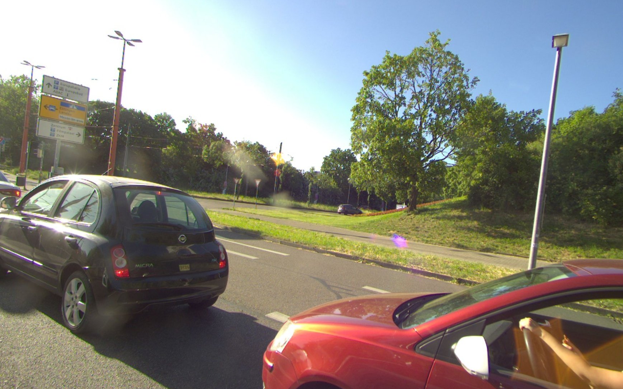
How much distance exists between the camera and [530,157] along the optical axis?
20.2 metres

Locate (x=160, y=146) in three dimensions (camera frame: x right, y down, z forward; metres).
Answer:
(-27.84, -8.56, 67.06)

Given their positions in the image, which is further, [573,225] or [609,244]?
[573,225]

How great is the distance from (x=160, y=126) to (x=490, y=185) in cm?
6691

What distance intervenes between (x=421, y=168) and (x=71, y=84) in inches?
801

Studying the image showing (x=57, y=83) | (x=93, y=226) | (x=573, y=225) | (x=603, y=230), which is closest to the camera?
(x=93, y=226)

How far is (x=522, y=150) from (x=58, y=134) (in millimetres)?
26237

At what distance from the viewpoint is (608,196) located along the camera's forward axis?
1664 cm

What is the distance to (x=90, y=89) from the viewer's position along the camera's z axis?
21.4 m

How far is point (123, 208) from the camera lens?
143 inches

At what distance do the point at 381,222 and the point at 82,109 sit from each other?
19.6 meters

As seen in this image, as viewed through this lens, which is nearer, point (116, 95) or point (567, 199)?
point (567, 199)

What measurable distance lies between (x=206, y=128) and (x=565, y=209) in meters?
71.5

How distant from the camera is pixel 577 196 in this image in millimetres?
17531

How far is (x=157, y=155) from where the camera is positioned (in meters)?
68.3

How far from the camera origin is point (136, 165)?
66.4m

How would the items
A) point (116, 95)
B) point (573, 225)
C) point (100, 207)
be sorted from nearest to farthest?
point (100, 207) → point (573, 225) → point (116, 95)

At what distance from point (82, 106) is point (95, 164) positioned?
176 ft

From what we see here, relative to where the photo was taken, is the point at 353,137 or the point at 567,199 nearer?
the point at 567,199

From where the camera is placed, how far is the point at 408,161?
19.6m

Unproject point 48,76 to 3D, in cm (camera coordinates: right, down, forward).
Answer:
(-1439, -618, 2016)

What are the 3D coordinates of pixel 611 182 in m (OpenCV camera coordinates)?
(15.60, -0.58, 17.97)

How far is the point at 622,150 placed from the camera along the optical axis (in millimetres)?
18023
